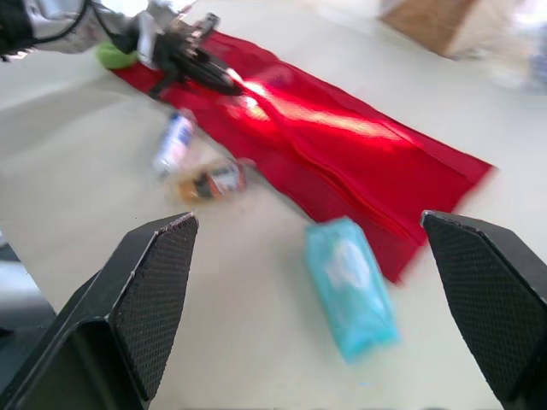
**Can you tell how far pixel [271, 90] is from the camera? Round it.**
40 cm

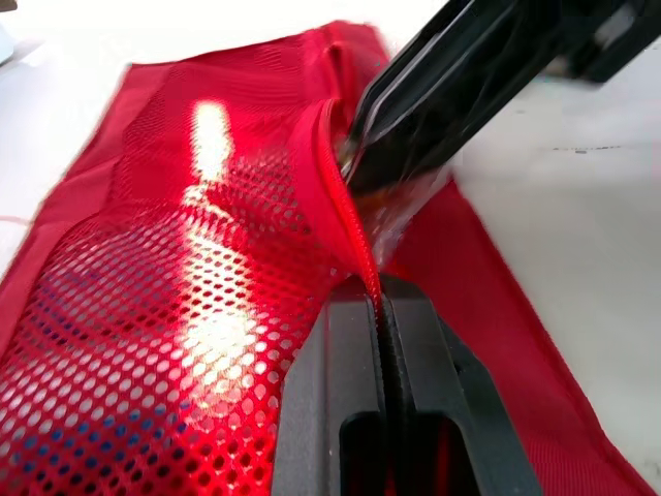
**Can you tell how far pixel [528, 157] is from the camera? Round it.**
17 cm

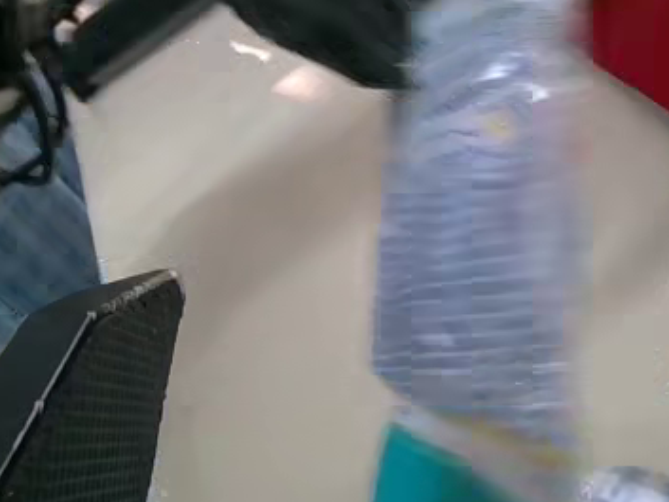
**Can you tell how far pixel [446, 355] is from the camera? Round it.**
11 cm

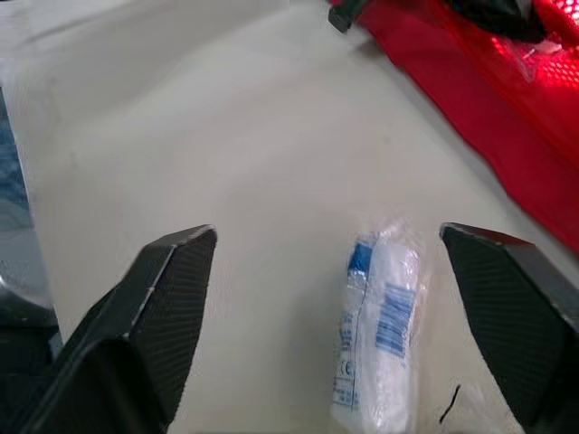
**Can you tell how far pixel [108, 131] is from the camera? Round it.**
19 cm

